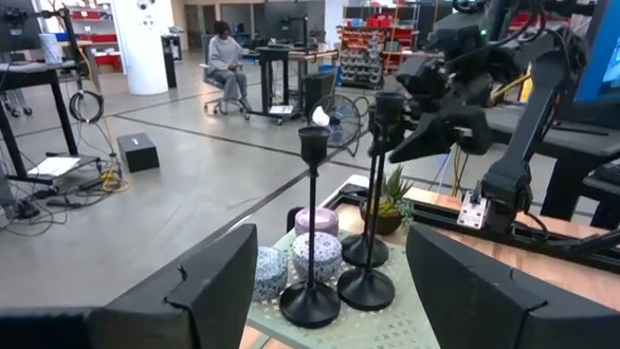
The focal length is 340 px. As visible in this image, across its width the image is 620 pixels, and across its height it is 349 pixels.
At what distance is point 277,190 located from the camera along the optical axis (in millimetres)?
2464

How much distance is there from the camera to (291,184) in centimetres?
253.3

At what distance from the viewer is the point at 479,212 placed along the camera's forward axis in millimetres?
771

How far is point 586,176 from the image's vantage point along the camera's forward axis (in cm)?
91.3

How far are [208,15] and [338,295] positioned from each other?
5.36 m

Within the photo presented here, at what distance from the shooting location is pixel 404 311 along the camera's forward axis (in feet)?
1.28

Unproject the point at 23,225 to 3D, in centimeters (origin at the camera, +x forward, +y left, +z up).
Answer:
(218.6, 188.4, -33.7)

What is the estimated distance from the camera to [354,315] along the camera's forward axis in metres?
0.39

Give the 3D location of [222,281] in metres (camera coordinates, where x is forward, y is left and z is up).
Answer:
(0.072, 0.019, -0.023)

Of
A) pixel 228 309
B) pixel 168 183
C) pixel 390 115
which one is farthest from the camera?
pixel 168 183

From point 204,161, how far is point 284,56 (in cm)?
156.8

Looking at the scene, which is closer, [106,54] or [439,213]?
[439,213]

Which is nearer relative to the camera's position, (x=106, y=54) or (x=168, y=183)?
(x=168, y=183)

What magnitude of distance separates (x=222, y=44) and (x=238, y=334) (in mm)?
4087

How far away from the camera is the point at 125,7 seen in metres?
3.94

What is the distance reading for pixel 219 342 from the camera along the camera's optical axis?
7.3 centimetres

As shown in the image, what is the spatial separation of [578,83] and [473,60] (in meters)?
0.68

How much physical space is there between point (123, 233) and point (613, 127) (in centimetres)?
237.0

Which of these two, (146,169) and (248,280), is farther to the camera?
(146,169)

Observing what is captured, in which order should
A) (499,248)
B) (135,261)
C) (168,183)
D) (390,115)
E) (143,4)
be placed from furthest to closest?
(143,4), (168,183), (135,261), (499,248), (390,115)

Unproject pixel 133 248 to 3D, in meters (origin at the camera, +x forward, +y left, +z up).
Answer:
(1.957, 1.026, -0.428)

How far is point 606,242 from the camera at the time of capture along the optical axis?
25.01 inches

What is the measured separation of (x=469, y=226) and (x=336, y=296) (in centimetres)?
44.6
